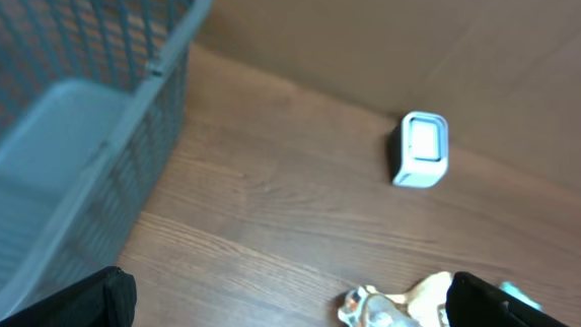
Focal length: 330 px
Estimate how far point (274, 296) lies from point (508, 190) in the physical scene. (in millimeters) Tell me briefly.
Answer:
Close to 569 mm.
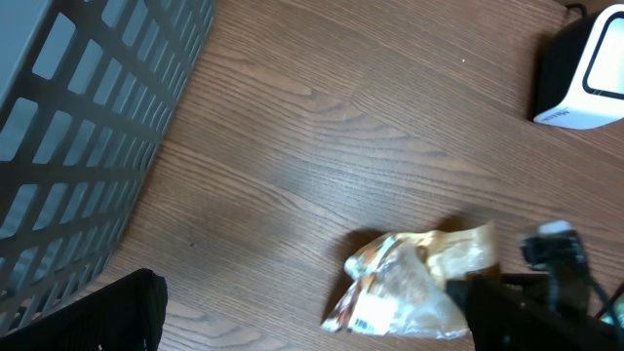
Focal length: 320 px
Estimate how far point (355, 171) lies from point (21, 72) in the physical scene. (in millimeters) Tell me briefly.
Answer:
Close to 310 mm.
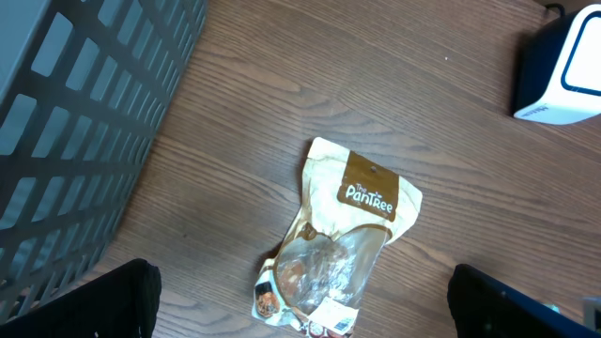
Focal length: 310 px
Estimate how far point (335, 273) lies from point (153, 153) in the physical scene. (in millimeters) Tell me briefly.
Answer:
Close to 247 mm.
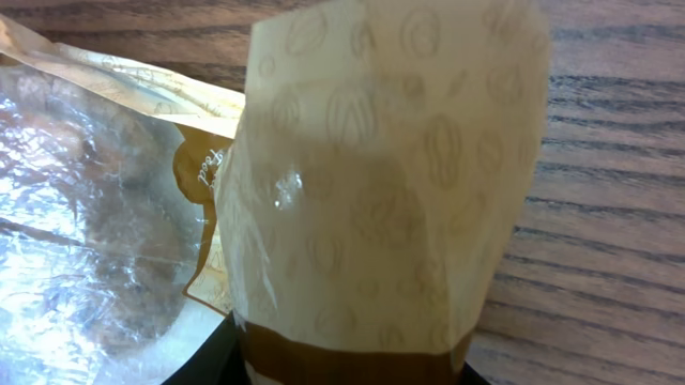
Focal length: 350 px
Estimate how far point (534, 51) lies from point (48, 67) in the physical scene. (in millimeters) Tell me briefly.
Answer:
Close to 141 mm.
